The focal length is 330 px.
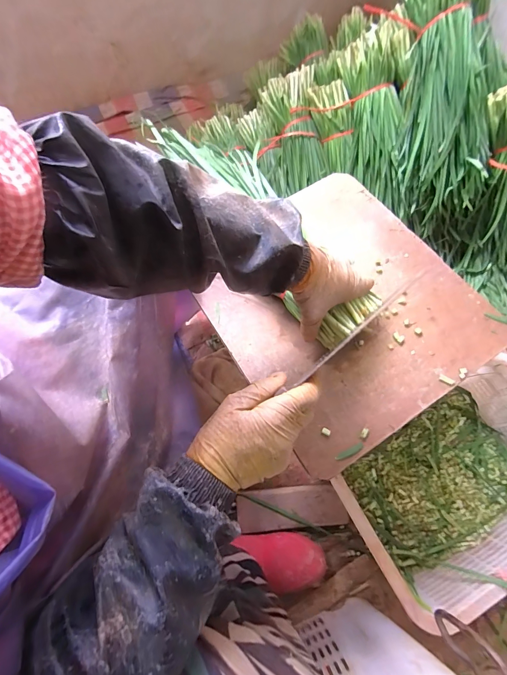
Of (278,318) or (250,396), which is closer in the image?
(250,396)

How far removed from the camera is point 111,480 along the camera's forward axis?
1.172ft

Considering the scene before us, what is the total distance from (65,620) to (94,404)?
0.18 m

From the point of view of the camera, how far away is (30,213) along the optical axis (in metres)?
0.18

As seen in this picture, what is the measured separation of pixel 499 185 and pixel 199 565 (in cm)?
92.9

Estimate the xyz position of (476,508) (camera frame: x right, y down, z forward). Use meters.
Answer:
(0.416, 0.319, 0.660)

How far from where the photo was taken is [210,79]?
1243 millimetres

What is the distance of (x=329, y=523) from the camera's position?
0.66 meters

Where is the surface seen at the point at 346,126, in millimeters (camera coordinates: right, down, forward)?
(223, -519, 805)

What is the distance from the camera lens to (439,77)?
0.68 meters

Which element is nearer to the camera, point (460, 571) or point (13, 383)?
point (13, 383)

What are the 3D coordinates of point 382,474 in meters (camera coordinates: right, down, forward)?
(0.259, 0.276, 0.701)

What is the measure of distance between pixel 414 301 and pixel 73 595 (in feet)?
1.75

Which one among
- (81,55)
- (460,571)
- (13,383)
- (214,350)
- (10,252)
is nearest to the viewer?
(10,252)

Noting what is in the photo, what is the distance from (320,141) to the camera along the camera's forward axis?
856 millimetres

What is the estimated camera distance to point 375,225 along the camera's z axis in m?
0.57

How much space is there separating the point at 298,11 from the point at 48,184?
1.72 meters

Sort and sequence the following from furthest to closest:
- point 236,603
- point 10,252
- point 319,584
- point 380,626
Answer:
1. point 319,584
2. point 380,626
3. point 236,603
4. point 10,252

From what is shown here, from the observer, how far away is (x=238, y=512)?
0.67m

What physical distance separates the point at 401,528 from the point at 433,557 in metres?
0.06

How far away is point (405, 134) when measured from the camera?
74.5 centimetres

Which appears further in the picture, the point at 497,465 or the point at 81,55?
the point at 81,55

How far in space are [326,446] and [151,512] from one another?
0.812ft
